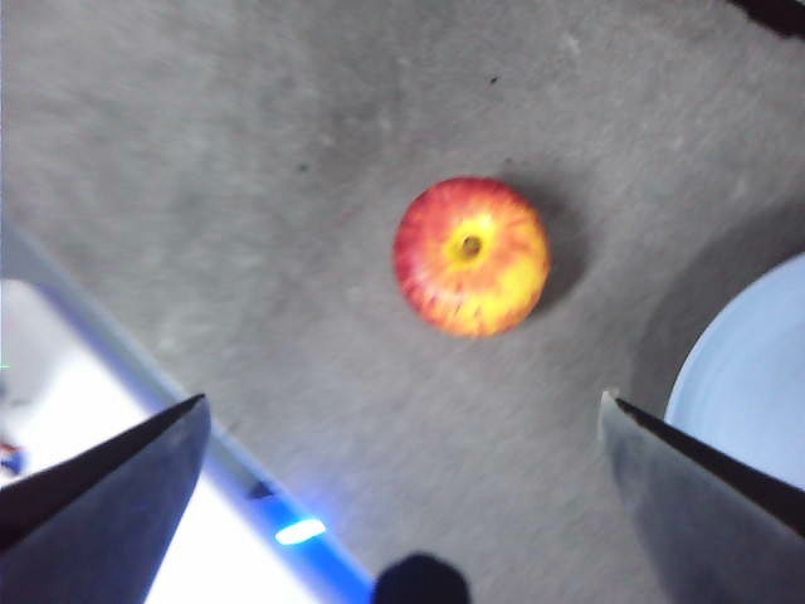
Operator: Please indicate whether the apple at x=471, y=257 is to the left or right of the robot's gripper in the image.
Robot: Right
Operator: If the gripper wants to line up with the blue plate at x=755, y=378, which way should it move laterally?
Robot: Right
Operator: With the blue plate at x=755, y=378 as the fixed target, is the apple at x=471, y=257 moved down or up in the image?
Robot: Down
